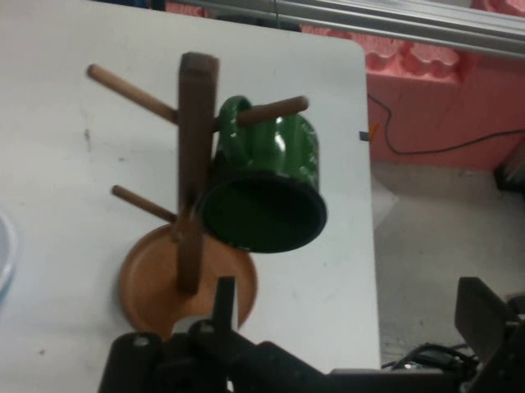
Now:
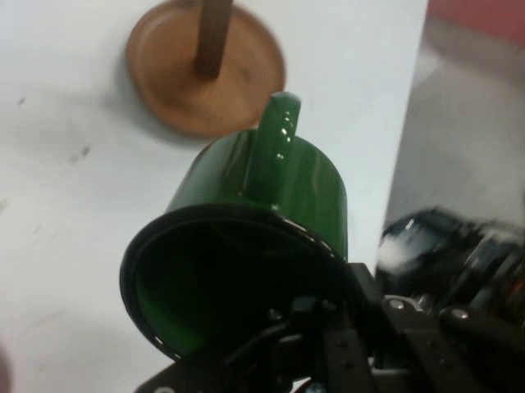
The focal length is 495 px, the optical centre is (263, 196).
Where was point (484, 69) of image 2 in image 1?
[435, 197]
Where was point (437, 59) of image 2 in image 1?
[391, 197]
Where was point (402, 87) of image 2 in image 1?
[362, 262]
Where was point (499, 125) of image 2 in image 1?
[463, 246]
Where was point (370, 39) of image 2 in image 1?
[325, 226]
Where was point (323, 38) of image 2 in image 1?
hidden
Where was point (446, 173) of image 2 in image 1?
[428, 300]
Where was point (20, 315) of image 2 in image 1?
out of view
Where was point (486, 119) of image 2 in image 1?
[449, 243]
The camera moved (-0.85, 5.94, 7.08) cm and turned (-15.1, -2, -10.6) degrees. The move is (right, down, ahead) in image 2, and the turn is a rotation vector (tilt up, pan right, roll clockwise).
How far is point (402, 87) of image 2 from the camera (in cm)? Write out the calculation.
Match in image 1: (362, 262)
Lens distortion: small
Corrected for the turn = (362, 262) rotated by (15.1, 2, 10.6) degrees = (378, 150)
Shift in y = 150 - 87 = 63 px
Pixels from centre = 150 - 196 = -46 px
Depth = (focal length * move down - pixels from centre * move ahead) / shift = (495 * 5.94 - (-46) * 7.08) / 63 = (2940.3 - (-325.68)) / 63 = 3265.98 / 63 = 51.8 cm
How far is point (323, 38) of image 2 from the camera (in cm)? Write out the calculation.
Match in image 1: hidden, so can't triangulate
Estimated depth: about 51.8 cm
